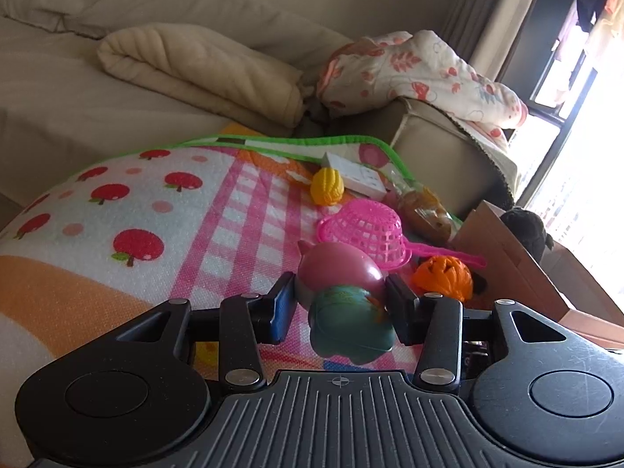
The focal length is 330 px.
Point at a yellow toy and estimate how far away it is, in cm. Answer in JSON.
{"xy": [327, 183], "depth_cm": 30.7}
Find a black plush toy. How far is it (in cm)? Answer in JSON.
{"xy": [523, 223], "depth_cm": 31.3}
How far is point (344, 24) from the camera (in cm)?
110.8
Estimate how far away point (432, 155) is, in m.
0.471
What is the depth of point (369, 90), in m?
0.522
